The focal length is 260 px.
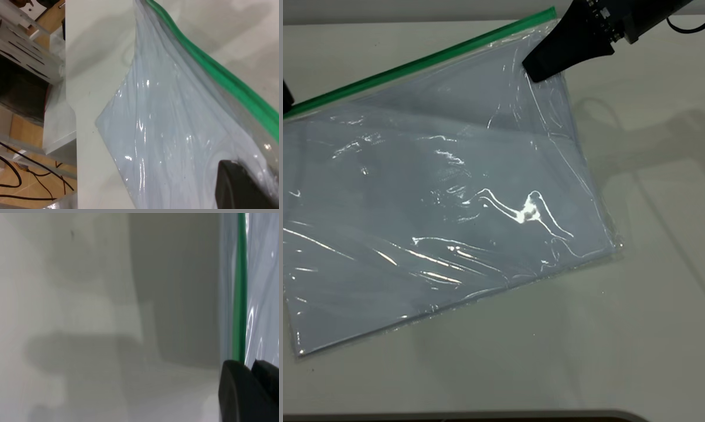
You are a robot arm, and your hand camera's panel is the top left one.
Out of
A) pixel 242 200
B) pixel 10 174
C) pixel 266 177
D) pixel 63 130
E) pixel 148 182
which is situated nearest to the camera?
pixel 242 200

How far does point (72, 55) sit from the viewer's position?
559 millimetres

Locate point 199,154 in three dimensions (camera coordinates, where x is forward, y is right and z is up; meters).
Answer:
(0.288, 0.067, -0.052)

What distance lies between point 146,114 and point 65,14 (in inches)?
16.79

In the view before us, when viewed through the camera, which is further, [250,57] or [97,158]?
[97,158]

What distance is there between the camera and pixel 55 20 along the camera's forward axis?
104.46 inches

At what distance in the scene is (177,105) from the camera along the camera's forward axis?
0.33 metres

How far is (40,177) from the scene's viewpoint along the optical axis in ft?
5.56

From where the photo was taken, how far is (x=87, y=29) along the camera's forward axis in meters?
0.56

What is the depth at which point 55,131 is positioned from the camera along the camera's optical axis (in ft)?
3.52

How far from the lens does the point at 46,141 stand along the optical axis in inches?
42.67

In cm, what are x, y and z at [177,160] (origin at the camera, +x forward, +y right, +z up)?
(30.3, 4.7, -6.2)

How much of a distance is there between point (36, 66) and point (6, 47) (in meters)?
0.14

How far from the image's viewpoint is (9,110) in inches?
44.25

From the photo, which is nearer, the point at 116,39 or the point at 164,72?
the point at 164,72

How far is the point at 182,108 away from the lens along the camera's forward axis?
0.32 m

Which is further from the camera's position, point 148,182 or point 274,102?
point 148,182

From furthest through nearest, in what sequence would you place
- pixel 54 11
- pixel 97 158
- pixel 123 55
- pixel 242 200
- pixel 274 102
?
pixel 54 11
pixel 123 55
pixel 97 158
pixel 274 102
pixel 242 200

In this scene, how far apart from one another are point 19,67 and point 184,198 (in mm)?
1077

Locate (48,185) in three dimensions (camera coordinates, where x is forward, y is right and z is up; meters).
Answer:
(1.615, -0.537, -0.479)

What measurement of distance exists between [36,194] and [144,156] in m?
1.53

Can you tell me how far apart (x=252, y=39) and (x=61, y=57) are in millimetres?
1186

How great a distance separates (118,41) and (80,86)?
0.360 feet
